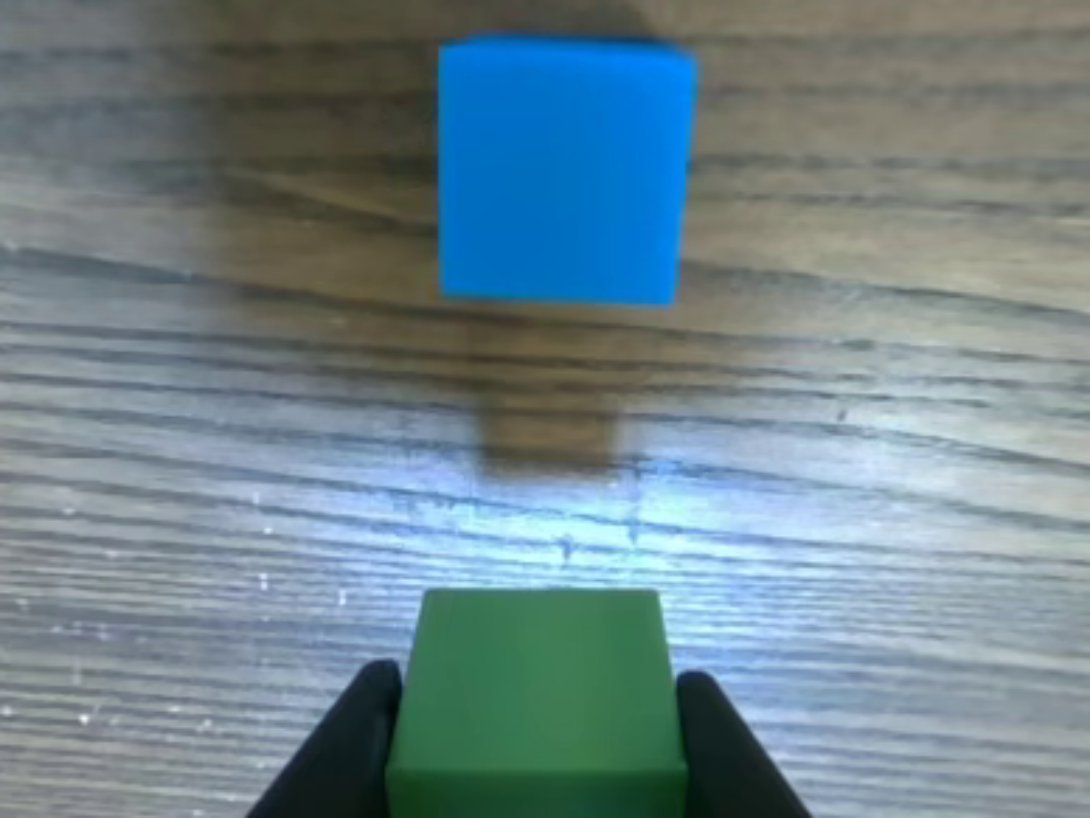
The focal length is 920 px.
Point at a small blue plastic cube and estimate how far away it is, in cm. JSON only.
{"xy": [557, 167], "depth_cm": 9.7}
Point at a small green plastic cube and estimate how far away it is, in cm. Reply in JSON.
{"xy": [535, 695], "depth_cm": 8.5}
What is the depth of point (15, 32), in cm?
11.7
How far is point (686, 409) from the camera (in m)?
0.137
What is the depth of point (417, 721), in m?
0.081
